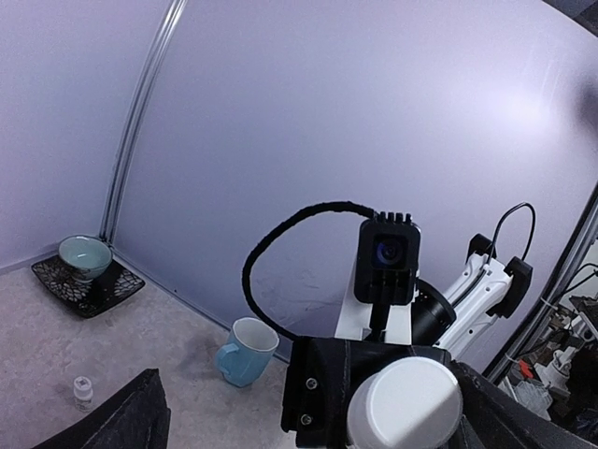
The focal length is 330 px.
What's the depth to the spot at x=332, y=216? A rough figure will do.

roughly 26 in

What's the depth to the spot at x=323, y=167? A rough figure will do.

roughly 25 in

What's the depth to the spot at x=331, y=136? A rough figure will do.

roughly 24 in

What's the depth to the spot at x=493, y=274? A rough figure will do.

roughly 14 in

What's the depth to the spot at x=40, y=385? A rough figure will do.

roughly 13 in

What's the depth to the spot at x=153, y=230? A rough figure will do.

roughly 31 in

